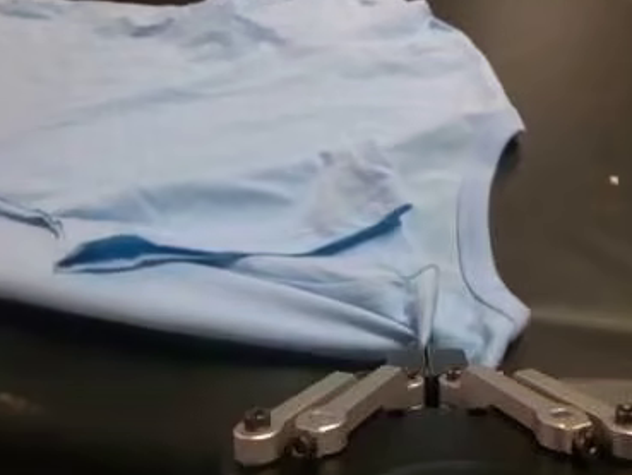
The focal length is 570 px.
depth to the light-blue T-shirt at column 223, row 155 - 32.7 cm.
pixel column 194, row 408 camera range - 25.1 cm.
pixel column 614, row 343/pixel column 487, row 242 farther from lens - Pixel column 487, row 242.
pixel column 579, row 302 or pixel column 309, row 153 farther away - Pixel column 309, row 153.
